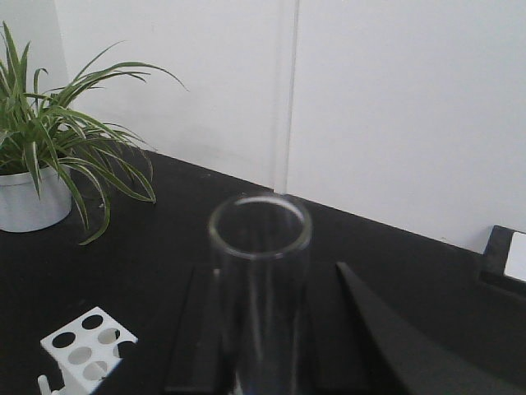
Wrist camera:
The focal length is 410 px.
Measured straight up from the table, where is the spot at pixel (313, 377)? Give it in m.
0.390
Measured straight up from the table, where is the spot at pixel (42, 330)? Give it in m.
0.000
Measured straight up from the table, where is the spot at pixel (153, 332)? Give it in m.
0.389
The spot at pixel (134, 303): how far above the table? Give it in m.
0.000
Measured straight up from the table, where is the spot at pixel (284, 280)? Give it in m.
0.398
